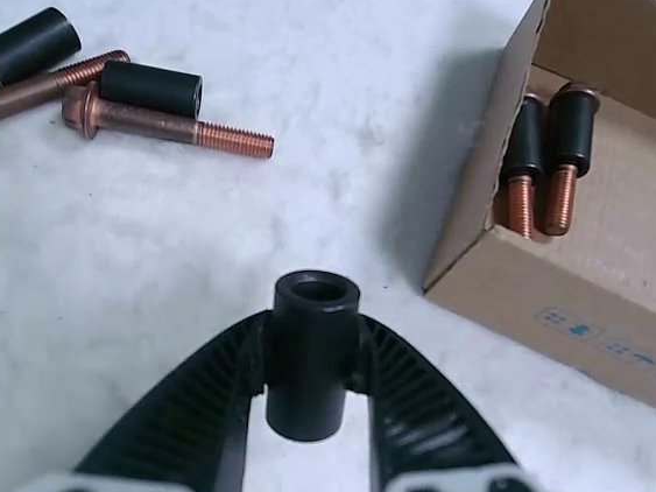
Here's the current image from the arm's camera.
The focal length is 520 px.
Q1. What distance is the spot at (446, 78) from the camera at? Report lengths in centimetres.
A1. approx. 25.0 centimetres

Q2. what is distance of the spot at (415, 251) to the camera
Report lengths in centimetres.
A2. approx. 19.9 centimetres

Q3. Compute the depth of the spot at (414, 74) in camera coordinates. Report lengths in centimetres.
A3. approx. 24.7 centimetres

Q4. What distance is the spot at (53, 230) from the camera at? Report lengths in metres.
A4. approx. 0.179 metres

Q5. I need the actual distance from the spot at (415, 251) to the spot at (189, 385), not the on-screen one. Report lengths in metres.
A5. approx. 0.117 metres

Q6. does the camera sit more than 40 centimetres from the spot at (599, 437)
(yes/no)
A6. no

